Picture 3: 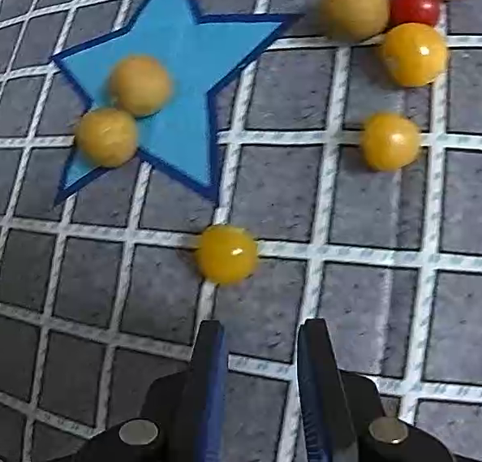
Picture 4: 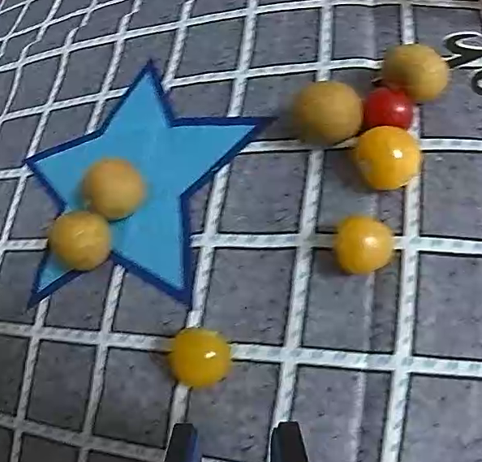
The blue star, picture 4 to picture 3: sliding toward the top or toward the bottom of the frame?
toward the top
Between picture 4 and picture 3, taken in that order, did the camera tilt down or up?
down
